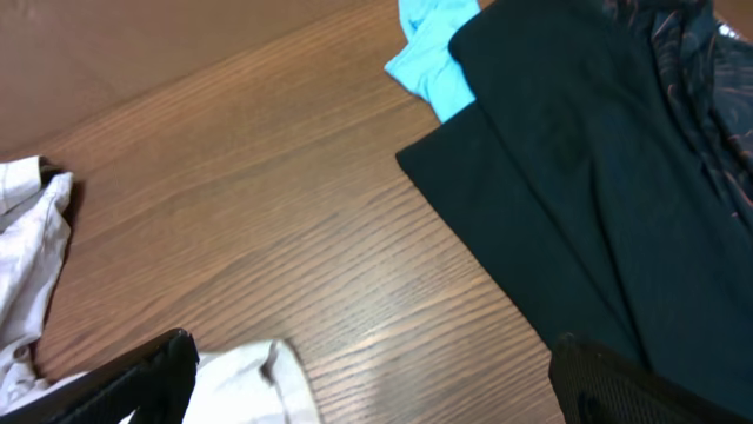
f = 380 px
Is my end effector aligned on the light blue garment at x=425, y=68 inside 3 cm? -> no
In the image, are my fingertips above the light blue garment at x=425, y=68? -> No.
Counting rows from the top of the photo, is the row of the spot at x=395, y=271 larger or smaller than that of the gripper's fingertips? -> The row number is smaller for the spot at x=395, y=271.
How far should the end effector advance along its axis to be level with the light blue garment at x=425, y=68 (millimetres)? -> About 388 mm along the axis.
